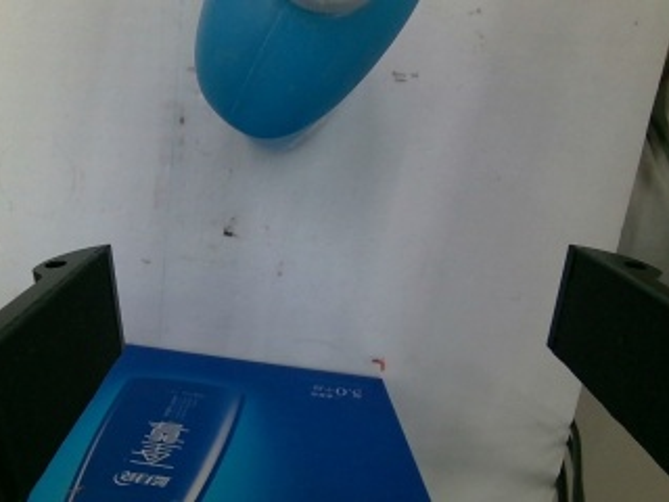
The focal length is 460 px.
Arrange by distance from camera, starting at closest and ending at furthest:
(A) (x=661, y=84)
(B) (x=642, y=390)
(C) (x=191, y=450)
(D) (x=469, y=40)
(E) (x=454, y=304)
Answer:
1. (B) (x=642, y=390)
2. (C) (x=191, y=450)
3. (D) (x=469, y=40)
4. (E) (x=454, y=304)
5. (A) (x=661, y=84)

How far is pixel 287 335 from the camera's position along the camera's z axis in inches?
12.08

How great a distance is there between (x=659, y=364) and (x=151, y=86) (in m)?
0.28

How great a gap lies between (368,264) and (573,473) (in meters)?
0.22

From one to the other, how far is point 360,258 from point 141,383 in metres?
0.15

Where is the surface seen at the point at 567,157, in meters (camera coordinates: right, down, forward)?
(0.149, -0.060, 0.305)

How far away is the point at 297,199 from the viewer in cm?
29.2

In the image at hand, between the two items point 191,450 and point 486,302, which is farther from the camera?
point 486,302

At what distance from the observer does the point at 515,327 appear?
1.057 feet

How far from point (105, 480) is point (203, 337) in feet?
0.43

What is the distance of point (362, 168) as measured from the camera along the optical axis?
11.51 inches

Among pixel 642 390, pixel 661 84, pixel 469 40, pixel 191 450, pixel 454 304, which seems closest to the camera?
pixel 642 390

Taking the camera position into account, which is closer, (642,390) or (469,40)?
(642,390)

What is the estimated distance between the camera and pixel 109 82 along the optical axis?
0.27 m

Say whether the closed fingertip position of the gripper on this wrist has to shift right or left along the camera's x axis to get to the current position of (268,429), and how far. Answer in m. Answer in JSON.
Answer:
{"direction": "left", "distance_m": 0.034}

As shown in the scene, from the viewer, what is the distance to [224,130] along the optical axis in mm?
280

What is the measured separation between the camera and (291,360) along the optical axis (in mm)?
310

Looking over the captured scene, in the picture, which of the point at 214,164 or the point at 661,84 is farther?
the point at 661,84

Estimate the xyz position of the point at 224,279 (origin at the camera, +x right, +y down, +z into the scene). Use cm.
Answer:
(-7.3, 1.9, 29.6)

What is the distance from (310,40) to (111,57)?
0.666 feet

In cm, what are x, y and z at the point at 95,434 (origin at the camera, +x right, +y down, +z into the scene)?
(-11.1, 8.5, 20.0)

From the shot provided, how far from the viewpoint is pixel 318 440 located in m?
0.23

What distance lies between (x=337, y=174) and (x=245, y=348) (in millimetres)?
131

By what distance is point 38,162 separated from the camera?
0.27 metres

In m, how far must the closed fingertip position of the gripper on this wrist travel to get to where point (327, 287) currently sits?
0.19

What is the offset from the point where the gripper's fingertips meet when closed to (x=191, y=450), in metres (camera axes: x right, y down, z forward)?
(-0.065, 0.084, 0.089)

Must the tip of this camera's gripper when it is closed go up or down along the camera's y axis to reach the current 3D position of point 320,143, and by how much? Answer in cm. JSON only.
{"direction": "up", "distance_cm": 7.5}
